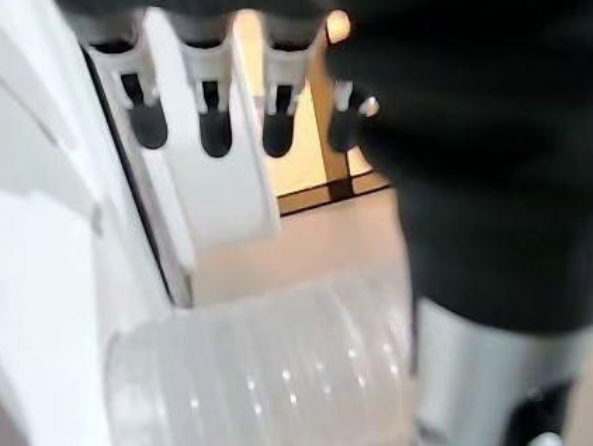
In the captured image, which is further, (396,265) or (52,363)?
(396,265)

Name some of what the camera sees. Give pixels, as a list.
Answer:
- bottle (281, 390)

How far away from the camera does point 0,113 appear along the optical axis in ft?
0.325

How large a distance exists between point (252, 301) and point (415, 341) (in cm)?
7.6

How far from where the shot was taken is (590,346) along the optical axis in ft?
0.208

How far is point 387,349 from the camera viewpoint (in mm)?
125

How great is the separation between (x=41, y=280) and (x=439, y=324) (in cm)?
8.3

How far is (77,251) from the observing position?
129 millimetres

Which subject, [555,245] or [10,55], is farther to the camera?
[10,55]

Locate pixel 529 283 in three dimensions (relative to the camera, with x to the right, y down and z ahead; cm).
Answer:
(3.0, 0.8, 5.8)

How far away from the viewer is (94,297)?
0.431 ft

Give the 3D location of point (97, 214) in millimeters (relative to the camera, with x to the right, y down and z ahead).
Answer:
(-76, -3, 169)

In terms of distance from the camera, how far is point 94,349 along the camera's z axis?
0.388ft

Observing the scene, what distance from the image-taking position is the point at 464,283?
0.202 ft

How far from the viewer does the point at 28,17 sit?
0.483ft

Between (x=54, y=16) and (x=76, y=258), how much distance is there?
0.114 meters

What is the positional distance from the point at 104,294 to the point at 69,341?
4.3 centimetres

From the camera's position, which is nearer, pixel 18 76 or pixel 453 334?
pixel 453 334
